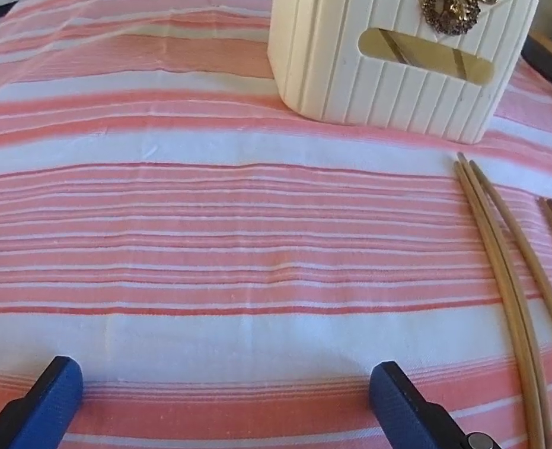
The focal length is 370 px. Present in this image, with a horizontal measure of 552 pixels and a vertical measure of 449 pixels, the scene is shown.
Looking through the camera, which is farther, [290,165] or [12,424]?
[290,165]

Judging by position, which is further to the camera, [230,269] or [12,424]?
[230,269]

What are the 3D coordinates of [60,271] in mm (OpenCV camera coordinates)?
(-82, 17, 123)

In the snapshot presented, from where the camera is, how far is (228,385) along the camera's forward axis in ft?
0.348

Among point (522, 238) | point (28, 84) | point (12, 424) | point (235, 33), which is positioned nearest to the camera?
point (12, 424)

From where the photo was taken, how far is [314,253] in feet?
0.481

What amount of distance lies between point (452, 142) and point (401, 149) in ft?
0.178

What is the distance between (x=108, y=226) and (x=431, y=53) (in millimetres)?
196

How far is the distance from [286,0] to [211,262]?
0.177 meters

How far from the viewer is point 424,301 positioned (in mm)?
140

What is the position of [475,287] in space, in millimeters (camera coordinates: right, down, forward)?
(92, 26, 148)

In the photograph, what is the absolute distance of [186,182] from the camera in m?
0.164

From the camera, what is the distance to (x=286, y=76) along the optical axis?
0.217 metres

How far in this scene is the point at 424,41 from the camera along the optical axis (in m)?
0.179

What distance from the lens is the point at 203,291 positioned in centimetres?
12.8

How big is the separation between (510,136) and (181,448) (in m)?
0.327

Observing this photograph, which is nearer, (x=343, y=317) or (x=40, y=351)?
(x=40, y=351)

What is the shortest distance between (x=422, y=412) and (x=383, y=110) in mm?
180

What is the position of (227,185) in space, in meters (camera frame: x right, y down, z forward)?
(-0.022, -0.018, 0.166)

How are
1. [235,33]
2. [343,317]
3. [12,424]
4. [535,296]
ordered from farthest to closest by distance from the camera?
[235,33], [535,296], [343,317], [12,424]

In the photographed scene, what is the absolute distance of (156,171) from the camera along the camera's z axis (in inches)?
6.54

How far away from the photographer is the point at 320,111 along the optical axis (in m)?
0.213

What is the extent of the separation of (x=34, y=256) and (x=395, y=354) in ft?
0.479
